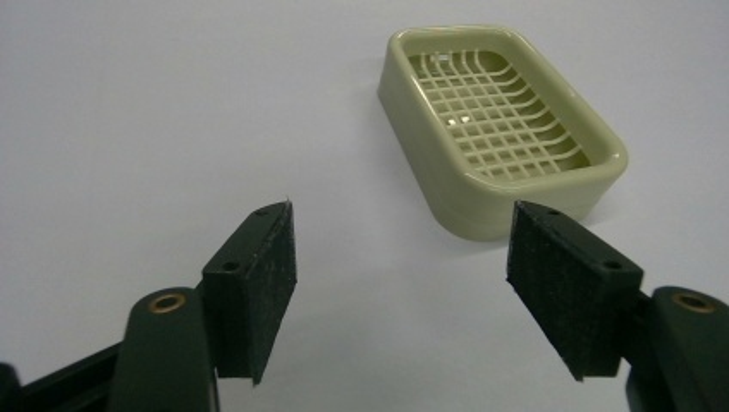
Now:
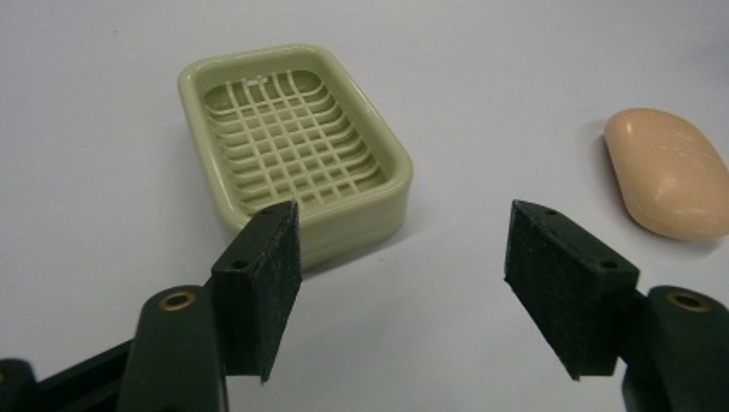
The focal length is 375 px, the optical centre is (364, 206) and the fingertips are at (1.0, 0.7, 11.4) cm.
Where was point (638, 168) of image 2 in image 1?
out of view
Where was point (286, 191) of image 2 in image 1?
[493, 160]
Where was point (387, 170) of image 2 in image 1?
[592, 154]
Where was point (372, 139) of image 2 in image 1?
[573, 123]
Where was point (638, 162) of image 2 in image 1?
out of view
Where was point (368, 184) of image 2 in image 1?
[566, 165]
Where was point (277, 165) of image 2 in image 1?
[479, 135]
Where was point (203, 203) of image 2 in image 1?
[399, 161]
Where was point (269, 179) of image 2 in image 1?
[474, 146]
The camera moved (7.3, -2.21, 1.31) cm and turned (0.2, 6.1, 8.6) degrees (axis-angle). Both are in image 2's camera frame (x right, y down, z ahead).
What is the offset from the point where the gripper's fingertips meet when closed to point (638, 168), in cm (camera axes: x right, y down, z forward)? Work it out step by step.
Same point in image 1: out of view, so can't triangulate
Depth by eye ≈ 19.4 cm
Right of the camera = (x - centre x) * depth / focal length = (638 - 364) * 19.4 / 375 = 14.2 cm
Down from the camera = (y - centre y) * depth / focal length = (168 - 206) * 19.4 / 375 = -2.0 cm
From the fingertips = (right, down, depth) - fingertips = (14.2, -2.0, 19.4) - (1.0, 0.7, 11.4) = (13.2, -2.7, 8.0) cm
Between the fingers? no
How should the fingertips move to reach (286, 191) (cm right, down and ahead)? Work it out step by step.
Same point in image 1: (493, 160)
Lens distortion: small
With the camera's turn undone = (493, 160) rotated by (-0.2, -6.1, -8.6) degrees = (442, 147)
Disparity in x = 442 - 286 = 156 px
Pixels from centre = 442 - 364 = 78 px
Depth = (focal length * move right - pixels from centre * move ahead) / disparity = (375 * 7.3 - 78 * 1.31) / 156 = (2737.5 - 102.18) / 156 = 2635.32 / 156 = 16.9 cm
Right of the camera = (x - centre x) * depth / focal length = (286 - 364) * 16.9 / 375 = -3.5 cm
Down from the camera = (y - centre y) * depth / focal length = (191 - 206) * 16.9 / 375 = -0.7 cm
From the fingertips = (right, down, depth) - fingertips = (-3.5, -0.7, 16.9) - (1.0, 0.7, 11.4) = (-4.5, -1.4, 5.5) cm
Between the fingers? no
